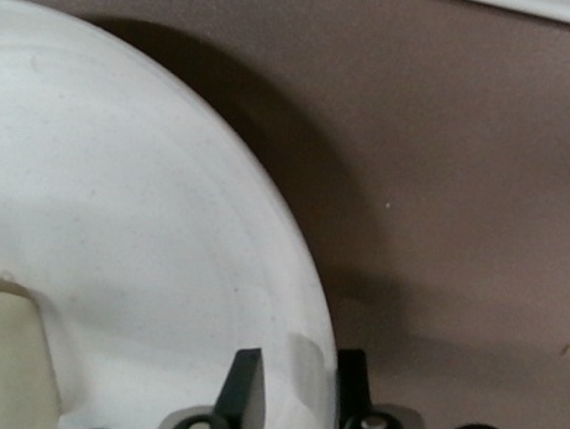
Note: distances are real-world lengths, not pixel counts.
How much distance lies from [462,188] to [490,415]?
0.072m

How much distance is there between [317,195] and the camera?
6.43 inches

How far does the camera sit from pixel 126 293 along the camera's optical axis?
18.8 centimetres

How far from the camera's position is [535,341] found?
15.6cm

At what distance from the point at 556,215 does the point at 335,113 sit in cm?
6.4

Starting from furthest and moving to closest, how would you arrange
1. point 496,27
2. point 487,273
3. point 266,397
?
point 266,397 > point 487,273 > point 496,27

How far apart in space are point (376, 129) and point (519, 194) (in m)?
0.041

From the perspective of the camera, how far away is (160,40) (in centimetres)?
16.3

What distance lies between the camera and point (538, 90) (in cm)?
13.3

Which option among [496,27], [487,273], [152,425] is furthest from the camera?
[152,425]

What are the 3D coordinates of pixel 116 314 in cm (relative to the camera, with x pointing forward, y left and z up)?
(19.3, 5.5, -3.2)

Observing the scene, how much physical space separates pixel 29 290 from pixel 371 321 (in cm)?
11.6

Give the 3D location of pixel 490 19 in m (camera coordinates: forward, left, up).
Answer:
(0.132, -0.050, 0.048)

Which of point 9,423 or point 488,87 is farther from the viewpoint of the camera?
point 9,423

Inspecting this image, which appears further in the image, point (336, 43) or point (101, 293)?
point (101, 293)

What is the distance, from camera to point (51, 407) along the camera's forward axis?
0.203m

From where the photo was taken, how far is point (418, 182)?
0.152 metres

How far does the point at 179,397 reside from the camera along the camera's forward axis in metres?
0.196

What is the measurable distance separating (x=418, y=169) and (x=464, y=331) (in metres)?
0.050

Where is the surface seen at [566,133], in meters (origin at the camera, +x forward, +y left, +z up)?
(0.135, -0.070, 0.020)

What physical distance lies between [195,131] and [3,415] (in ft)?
0.351

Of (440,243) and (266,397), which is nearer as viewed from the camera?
(440,243)

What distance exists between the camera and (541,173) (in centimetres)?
14.0
